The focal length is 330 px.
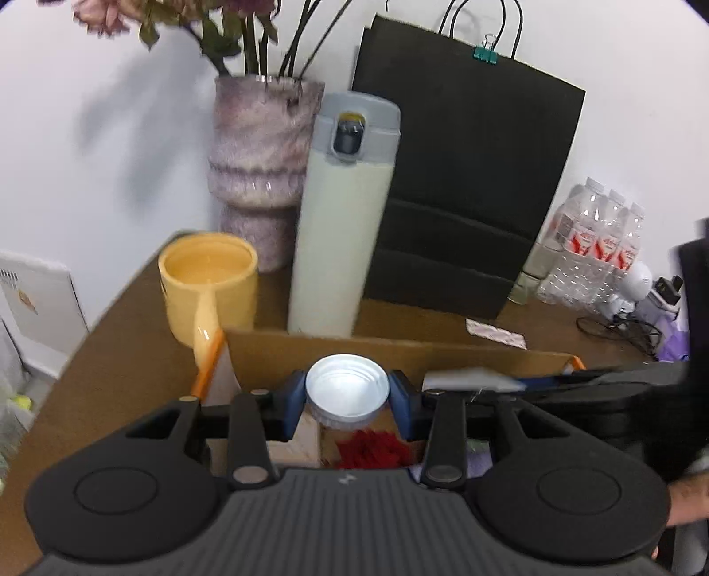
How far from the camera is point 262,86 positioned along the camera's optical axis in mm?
251

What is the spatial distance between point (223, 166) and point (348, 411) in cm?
27.2

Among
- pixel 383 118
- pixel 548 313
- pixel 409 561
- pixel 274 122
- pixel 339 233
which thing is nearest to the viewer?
pixel 409 561

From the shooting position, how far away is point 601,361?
391 mm

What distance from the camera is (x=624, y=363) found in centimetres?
39.7

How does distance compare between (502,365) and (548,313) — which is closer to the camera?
(502,365)

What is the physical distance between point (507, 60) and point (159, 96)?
1.445 ft

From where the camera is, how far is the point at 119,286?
54.7 cm

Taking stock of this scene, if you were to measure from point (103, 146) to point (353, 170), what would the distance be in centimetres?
47.2

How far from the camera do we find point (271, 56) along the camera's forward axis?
0.304 metres

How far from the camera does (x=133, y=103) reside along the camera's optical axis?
348mm

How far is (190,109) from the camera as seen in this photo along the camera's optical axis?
0.362 meters

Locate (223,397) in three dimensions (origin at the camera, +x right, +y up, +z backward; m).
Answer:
(-0.090, -0.069, -0.223)

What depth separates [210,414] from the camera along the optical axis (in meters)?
0.091

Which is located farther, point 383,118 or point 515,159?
point 515,159

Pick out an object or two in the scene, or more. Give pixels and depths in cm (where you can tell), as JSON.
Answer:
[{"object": "black paper bag", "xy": [461, 191], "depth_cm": 31.8}, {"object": "orange cardboard box", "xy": [399, 352], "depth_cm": 25.6}, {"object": "cream flask", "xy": [341, 213], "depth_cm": 21.0}, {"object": "yellow mug", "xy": [208, 284]}, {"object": "white bottle cap", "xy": [347, 389], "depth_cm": 14.3}]

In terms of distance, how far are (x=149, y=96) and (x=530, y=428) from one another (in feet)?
1.773

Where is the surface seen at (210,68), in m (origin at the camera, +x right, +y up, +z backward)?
(-0.181, 0.306, -0.329)
